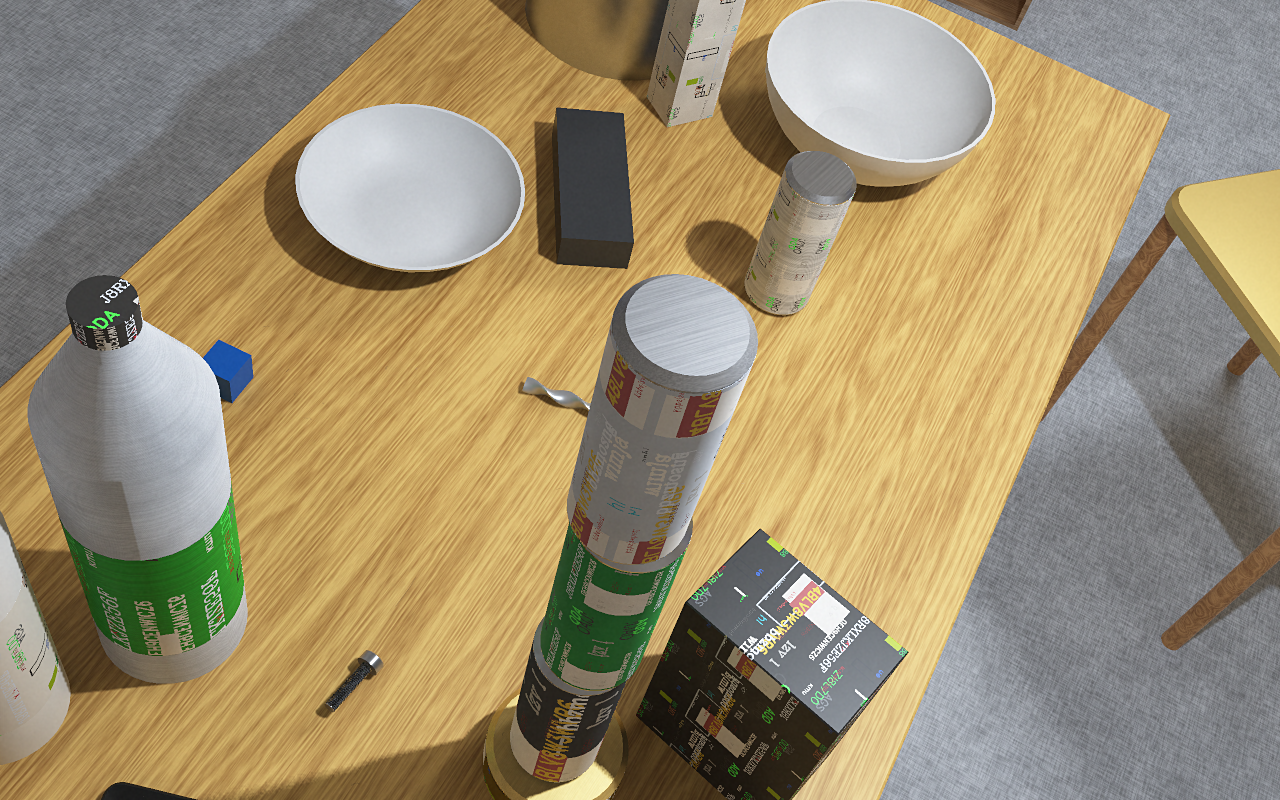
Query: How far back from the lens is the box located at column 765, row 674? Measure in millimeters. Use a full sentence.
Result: The z-distance from the camera to the box located at column 765, row 674 is 726 millimeters.
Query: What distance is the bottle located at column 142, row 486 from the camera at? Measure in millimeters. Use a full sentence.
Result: The photo places the bottle located at column 142, row 486 at a depth of 650 millimeters.
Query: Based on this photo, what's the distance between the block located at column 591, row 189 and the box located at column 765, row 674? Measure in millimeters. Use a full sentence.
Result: From the block located at column 591, row 189 to the box located at column 765, row 674 it is 482 millimeters.
